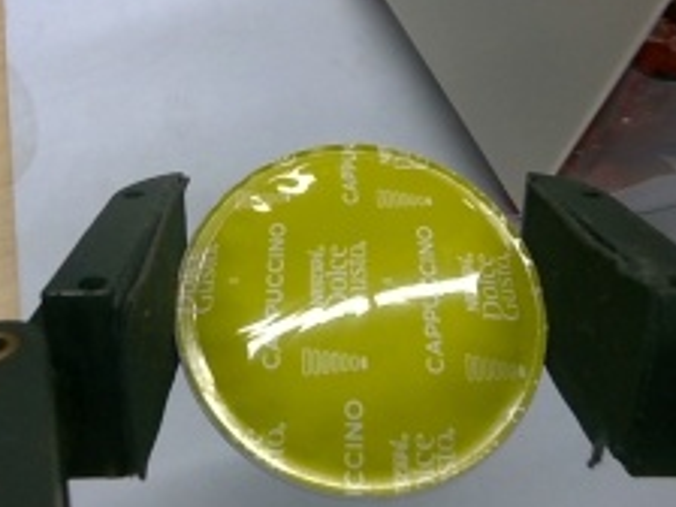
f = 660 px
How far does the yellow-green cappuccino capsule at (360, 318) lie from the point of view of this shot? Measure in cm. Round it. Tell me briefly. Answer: The depth of the yellow-green cappuccino capsule at (360, 318) is 8 cm.
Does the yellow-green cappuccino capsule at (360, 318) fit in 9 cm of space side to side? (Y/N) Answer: Y
